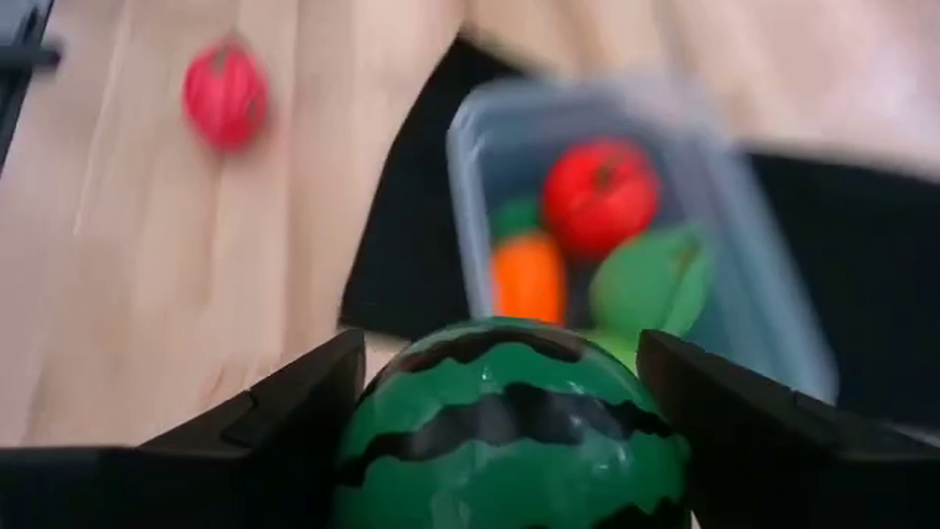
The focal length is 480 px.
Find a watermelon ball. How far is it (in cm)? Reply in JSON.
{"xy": [507, 434], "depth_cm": 6.4}
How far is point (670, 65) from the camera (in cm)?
34.4
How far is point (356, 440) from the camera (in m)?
0.074
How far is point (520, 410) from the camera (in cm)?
6.6
